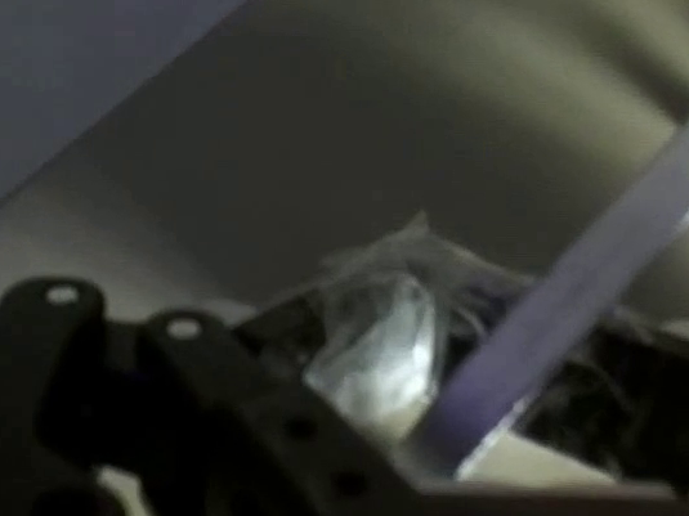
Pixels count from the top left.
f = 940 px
What's the camera-distance offset of the spot at (513, 120) beyond the spot at (108, 362)?
Answer:
2.9 inches more distance.
Estimate, in the real 3D scene, the distance from the spot at (92, 192) to the spot at (108, 362).
Answer:
The distance is about 3.2 inches.
Find the distance between the spot at (348, 466) and the spot at (292, 48).
Answer:
5.0 inches
